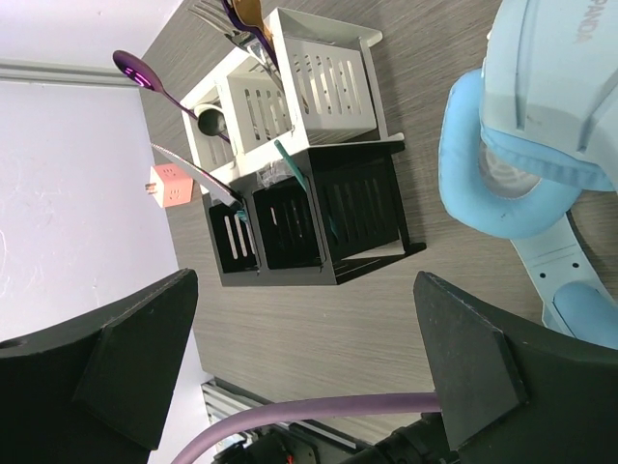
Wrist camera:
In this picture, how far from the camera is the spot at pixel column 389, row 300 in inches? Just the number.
16.7
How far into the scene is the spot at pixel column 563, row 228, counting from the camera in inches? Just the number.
10.7
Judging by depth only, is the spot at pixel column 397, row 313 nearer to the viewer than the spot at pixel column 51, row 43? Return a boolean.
true
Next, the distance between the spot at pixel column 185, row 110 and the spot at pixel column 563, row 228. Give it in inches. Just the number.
14.6
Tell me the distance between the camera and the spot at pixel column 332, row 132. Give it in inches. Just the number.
12.8
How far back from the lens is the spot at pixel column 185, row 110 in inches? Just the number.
16.1
